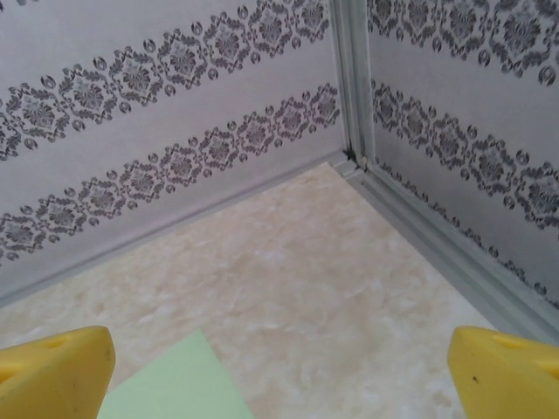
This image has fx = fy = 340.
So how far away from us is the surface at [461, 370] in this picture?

About 8.7 centimeters.

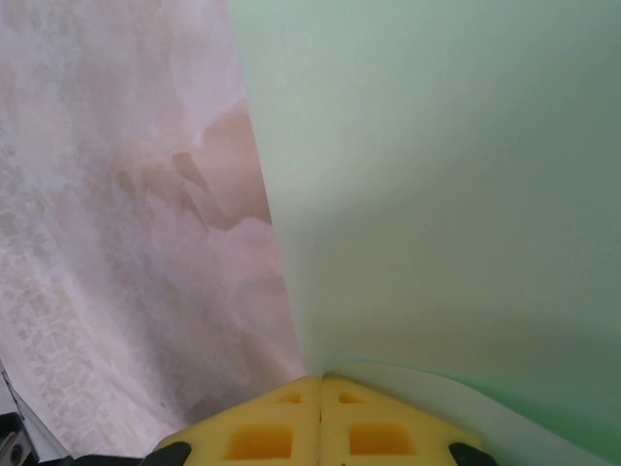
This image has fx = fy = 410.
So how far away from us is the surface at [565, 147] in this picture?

About 5.1 centimeters.

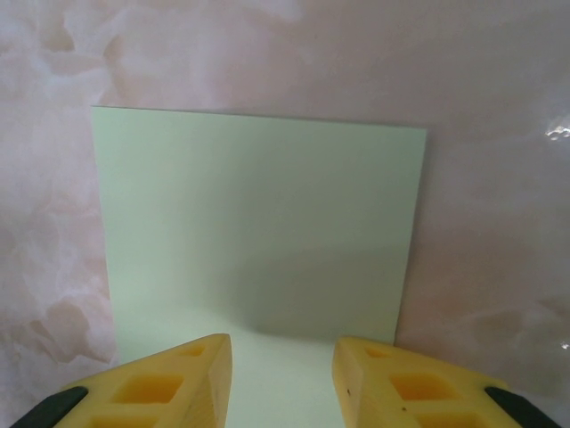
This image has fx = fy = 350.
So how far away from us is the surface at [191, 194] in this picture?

About 9.8 centimeters.

